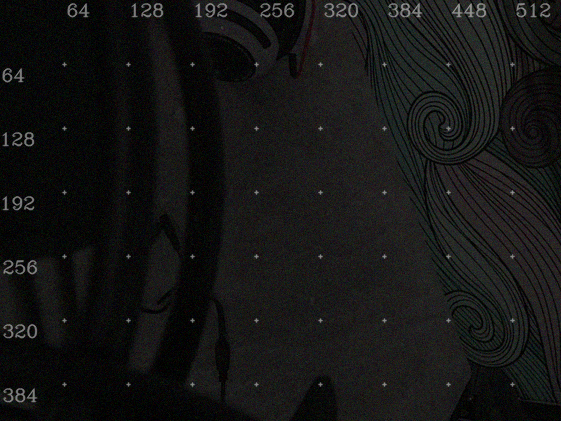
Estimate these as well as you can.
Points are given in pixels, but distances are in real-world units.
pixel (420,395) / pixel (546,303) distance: 234 millimetres
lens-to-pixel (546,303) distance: 641 millimetres
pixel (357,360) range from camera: 609 millimetres
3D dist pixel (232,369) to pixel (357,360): 185 millimetres
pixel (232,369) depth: 500 millimetres
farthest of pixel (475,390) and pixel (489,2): Pixel (475,390)
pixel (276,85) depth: 566 millimetres
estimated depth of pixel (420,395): 683 millimetres
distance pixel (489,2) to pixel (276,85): 302 millimetres
